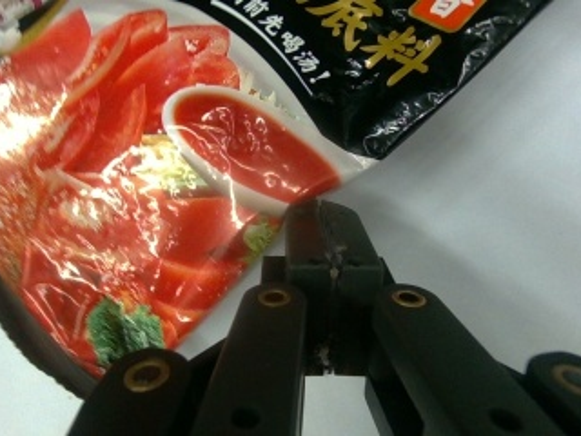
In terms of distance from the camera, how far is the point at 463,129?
4.69 inches

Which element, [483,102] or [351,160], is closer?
[351,160]

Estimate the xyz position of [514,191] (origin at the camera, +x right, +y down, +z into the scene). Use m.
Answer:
(0.064, -0.008, 0.114)

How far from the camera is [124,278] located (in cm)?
10.1

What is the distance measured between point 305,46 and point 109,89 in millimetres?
55

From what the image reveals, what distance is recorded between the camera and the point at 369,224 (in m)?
0.121

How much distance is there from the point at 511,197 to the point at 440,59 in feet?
0.147

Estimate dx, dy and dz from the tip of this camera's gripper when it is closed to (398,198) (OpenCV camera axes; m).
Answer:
(0.027, -0.012, 0.008)

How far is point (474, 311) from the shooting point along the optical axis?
11.2 cm

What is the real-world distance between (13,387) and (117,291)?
8.0 cm

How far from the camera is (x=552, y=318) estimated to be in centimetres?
10.8

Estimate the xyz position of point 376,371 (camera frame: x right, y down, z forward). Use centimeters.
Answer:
(1.6, 2.9, 7.5)

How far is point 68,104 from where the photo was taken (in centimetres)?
11.0

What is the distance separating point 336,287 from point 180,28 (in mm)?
84

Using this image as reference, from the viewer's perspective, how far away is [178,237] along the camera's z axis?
0.100 meters

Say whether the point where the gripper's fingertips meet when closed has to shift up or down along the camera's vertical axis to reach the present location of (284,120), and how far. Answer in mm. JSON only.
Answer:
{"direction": "up", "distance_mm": 31}

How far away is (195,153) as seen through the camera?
0.099 m

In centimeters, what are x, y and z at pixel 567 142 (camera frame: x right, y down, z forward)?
(7.8, -2.1, 11.3)

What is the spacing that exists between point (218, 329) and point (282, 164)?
4.9 centimetres

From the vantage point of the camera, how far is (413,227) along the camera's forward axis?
0.118 meters

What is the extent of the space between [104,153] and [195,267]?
0.040m

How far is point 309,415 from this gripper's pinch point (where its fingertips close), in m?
0.052

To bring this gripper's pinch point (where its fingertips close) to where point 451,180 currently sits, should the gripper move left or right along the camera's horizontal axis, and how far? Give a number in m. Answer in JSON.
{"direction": "right", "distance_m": 0.042}

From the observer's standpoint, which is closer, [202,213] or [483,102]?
[202,213]
